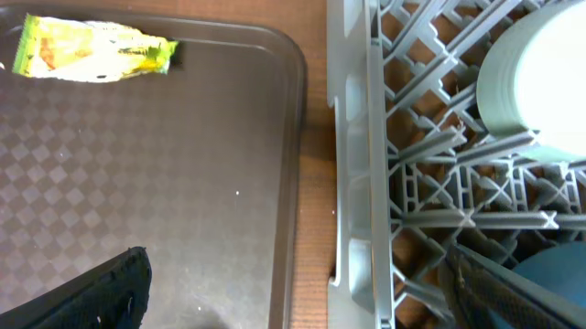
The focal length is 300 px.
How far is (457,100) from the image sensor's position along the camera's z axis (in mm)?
265

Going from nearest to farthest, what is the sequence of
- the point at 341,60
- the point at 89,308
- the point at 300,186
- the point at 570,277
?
the point at 89,308
the point at 570,277
the point at 341,60
the point at 300,186

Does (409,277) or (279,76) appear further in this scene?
(279,76)

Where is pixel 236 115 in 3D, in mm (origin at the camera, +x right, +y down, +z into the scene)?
(-49, -44, 273)

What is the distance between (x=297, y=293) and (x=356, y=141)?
138 mm

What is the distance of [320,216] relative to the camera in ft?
0.861

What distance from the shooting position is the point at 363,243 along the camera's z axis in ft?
0.599

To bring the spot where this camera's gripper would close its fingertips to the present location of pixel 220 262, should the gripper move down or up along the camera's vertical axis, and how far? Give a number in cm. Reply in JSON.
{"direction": "down", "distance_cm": 4.8}

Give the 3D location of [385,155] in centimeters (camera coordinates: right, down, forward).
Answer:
(5.6, -0.4, 17.4)

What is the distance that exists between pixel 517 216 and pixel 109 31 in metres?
0.357

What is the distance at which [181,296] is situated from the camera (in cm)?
24.0

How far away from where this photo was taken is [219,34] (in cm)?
28.3

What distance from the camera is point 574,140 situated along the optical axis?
0.613 feet

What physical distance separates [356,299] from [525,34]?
20.7 cm

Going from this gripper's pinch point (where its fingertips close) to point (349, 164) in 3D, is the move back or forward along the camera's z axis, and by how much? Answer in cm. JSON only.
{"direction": "forward", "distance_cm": 11.7}

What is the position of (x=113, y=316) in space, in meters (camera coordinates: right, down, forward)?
(-0.049, 0.042, 0.081)

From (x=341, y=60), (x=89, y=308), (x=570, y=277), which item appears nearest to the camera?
(x=89, y=308)

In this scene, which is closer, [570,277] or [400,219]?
[570,277]

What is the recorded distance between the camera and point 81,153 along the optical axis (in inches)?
10.11

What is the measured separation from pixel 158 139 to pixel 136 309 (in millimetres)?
200

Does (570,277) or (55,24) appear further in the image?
(55,24)

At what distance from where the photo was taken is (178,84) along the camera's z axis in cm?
27.6

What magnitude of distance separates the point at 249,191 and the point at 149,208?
8.6 cm

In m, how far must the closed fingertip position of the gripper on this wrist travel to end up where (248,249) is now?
0.164

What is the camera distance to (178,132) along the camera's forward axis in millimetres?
267

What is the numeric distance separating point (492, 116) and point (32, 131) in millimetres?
379

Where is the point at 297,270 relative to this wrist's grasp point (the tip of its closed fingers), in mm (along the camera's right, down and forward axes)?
(6, 57, 157)
